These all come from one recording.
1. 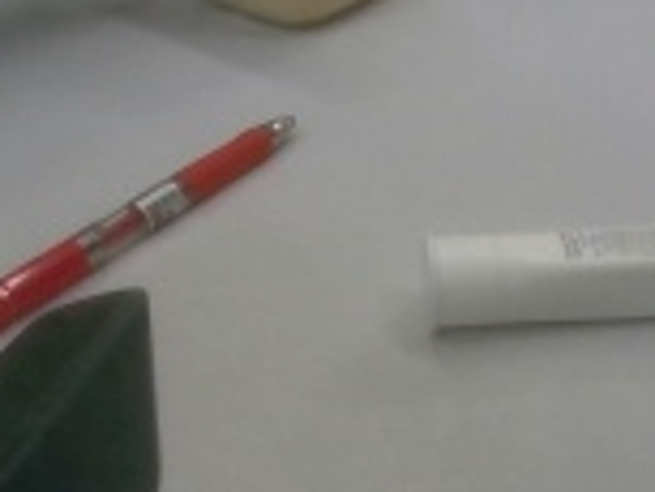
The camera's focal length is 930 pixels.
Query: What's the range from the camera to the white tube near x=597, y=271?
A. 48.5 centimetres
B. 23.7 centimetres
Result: B.
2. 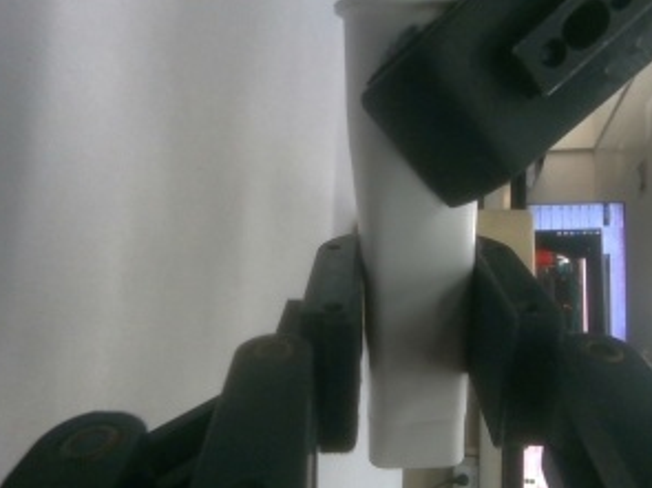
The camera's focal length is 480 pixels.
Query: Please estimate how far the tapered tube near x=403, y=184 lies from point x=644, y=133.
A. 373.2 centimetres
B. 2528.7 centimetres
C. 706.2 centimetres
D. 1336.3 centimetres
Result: A.
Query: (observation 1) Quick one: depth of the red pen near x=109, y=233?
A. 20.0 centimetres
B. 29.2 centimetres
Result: B.
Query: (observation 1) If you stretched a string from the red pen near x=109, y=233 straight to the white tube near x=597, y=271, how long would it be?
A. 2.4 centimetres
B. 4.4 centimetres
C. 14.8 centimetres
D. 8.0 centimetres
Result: C.
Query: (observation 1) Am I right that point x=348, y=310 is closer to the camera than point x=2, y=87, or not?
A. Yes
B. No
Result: A.
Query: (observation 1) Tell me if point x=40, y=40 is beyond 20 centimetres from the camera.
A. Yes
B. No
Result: A.
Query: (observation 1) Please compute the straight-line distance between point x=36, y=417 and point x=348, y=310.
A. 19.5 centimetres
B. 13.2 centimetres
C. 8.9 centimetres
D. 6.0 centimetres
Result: A.
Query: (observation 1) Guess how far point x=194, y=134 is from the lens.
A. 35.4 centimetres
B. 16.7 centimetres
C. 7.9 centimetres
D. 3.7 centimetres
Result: A.
